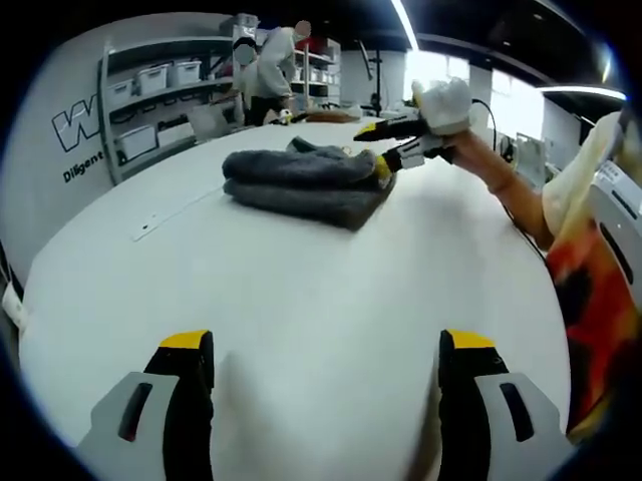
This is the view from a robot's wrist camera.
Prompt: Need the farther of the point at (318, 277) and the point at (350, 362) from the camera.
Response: The point at (318, 277) is deeper.

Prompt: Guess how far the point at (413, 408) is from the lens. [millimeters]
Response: Maybe 95 mm.

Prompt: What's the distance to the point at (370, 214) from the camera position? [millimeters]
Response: The camera is 277 mm from the point at (370, 214).

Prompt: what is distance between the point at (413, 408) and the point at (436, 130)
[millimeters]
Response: roughly 298 mm

